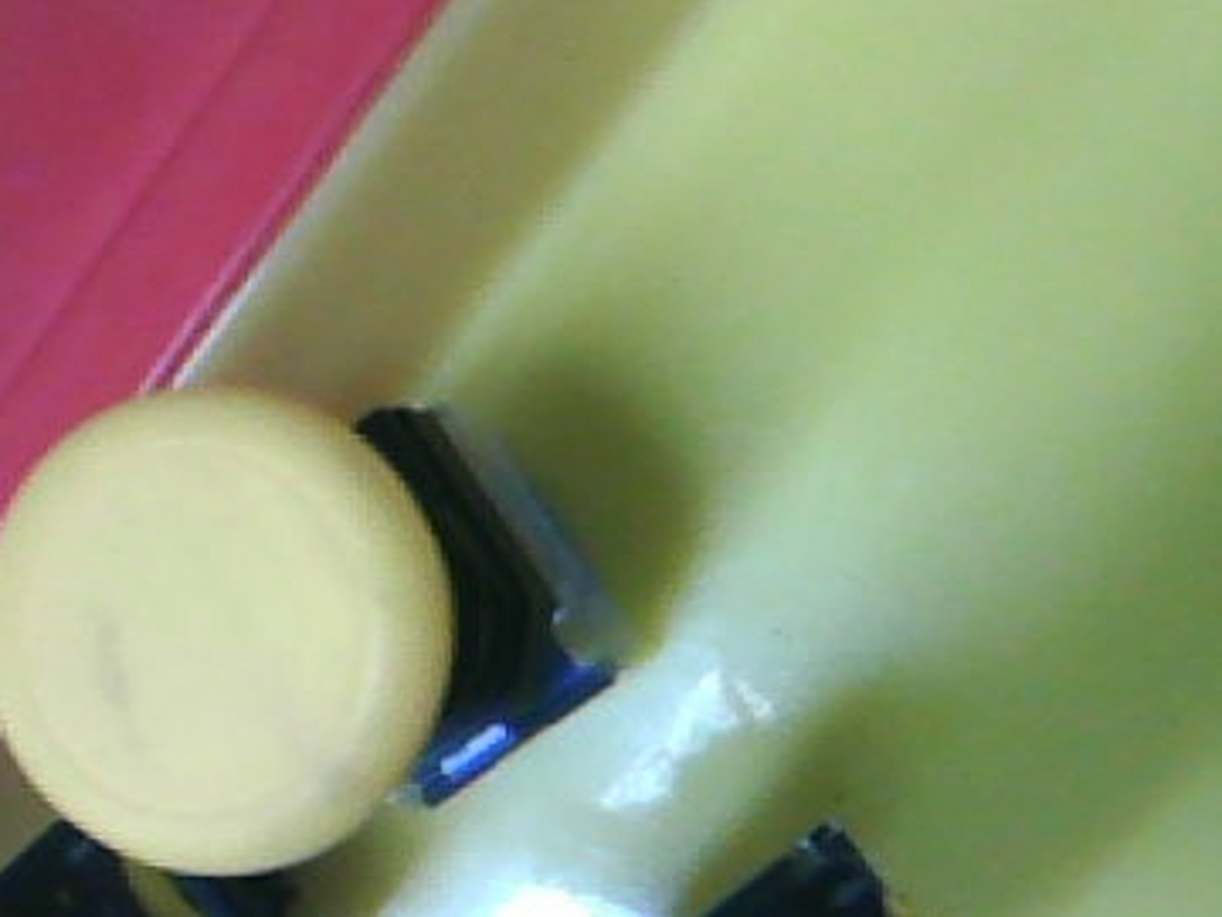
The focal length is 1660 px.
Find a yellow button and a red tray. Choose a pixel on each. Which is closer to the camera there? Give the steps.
Yellow button: at (218, 616), depth ≈ 12.9 cm
Red tray: at (59, 134), depth ≈ 20.5 cm
Comparison: 12.9 < 20.5
Answer: yellow button
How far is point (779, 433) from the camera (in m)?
0.194
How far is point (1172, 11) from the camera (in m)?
0.184
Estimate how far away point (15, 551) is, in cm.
13.2
